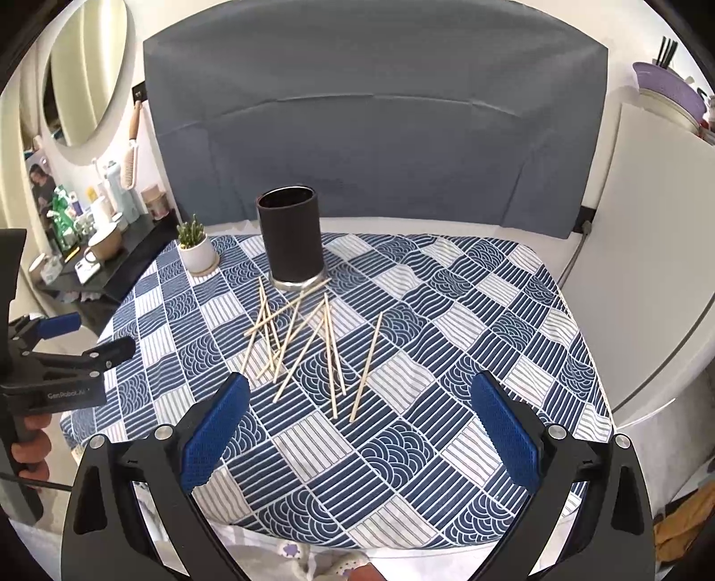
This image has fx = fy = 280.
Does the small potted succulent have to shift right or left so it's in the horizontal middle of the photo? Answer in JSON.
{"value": "right"}
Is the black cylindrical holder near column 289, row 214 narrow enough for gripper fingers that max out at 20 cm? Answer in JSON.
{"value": true}
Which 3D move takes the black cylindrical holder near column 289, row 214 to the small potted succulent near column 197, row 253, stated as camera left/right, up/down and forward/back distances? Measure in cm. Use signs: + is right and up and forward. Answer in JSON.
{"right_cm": -23.0, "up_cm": -3.5, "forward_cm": 9.9}
